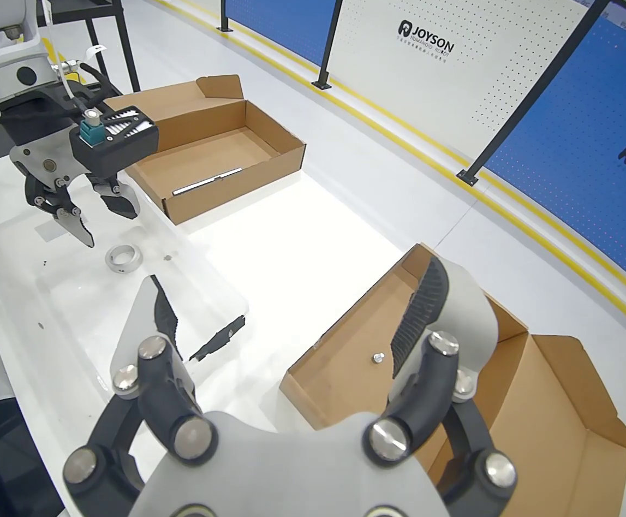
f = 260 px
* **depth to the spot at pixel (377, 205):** 1373 millimetres
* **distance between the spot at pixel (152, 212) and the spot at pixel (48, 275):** 168 millimetres
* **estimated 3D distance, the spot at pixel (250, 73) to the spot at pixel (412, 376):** 2296 millimetres
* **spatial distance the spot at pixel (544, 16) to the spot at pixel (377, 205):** 1140 millimetres
